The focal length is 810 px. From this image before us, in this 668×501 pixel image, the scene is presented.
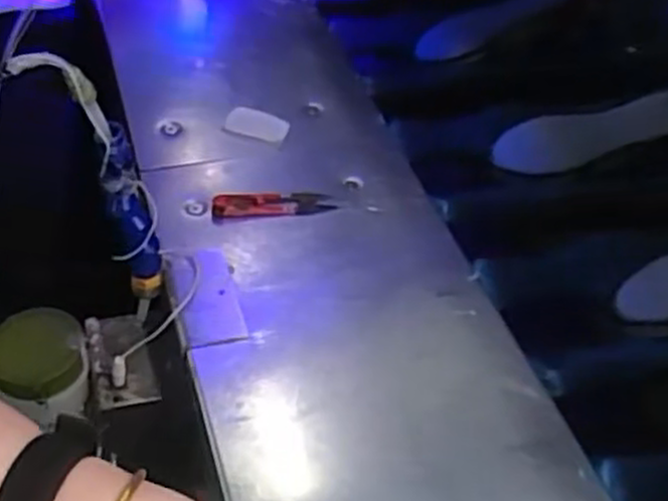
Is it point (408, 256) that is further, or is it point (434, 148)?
point (434, 148)

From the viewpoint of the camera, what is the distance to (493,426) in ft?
1.822

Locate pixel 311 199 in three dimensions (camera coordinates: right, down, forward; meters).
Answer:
(-0.021, -0.042, 0.667)

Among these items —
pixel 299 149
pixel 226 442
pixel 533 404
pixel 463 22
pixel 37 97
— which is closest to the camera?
pixel 226 442

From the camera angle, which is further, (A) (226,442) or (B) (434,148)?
(B) (434,148)

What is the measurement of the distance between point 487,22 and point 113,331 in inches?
21.89

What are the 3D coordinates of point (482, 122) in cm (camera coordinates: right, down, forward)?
(14.3, -12.8, 83.0)

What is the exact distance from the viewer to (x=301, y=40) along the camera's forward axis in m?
0.826

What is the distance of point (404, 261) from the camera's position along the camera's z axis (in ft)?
2.096

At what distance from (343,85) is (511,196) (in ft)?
0.628

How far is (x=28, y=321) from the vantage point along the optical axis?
22.88 inches

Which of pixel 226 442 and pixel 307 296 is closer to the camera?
pixel 226 442

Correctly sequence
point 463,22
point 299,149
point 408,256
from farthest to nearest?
point 463,22 → point 299,149 → point 408,256

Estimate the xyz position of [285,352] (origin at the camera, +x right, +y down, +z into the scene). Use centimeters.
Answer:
(-3.6, 7.1, 56.6)

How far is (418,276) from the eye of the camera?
2.065ft

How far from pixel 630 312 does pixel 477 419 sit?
21.9 cm

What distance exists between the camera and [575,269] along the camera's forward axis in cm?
73.4

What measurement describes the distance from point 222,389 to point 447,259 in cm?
21.0

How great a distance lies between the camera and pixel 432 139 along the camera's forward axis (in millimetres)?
821

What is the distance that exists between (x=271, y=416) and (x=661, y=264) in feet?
1.251

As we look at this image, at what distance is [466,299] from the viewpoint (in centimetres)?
62.6

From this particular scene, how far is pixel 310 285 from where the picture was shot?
0.611m

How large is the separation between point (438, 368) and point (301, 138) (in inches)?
10.20
